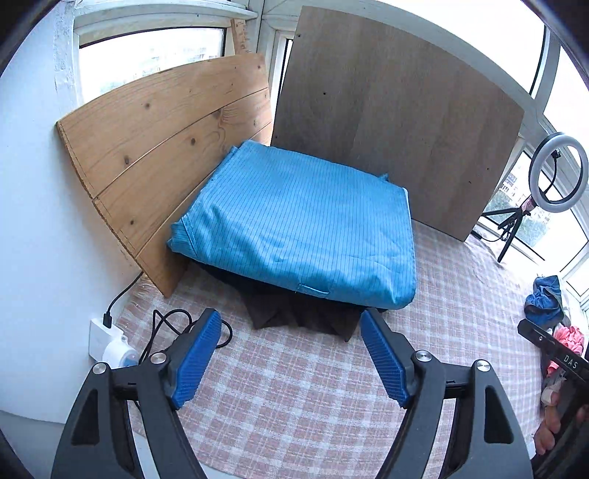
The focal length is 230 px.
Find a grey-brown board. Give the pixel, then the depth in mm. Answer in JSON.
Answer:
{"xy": [398, 122], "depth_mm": 374}

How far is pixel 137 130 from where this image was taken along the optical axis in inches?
6.81

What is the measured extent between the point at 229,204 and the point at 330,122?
29.7 centimetres

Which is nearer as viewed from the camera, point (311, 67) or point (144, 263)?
point (144, 263)

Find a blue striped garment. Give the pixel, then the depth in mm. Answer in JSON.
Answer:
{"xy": [302, 228], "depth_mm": 280}

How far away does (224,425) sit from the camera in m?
0.182

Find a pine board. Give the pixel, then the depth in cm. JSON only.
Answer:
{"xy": [165, 147], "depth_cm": 22.0}

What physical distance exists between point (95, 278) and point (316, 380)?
285 millimetres

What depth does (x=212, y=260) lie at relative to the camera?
0.257 m

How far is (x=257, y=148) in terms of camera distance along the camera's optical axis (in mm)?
352

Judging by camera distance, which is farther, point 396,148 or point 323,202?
point 396,148

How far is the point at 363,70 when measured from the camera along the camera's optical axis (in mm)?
327

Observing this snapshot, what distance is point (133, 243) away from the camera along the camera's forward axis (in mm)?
211

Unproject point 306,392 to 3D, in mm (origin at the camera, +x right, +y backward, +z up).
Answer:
(20, -221, -163)

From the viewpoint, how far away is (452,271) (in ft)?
1.242

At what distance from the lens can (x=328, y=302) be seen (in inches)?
11.64

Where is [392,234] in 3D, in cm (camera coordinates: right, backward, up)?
(14.5, -29.5, 1.9)

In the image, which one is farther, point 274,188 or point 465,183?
point 465,183

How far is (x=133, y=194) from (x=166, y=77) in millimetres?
140

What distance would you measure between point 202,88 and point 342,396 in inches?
16.95

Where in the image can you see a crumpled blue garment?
(544, 301)
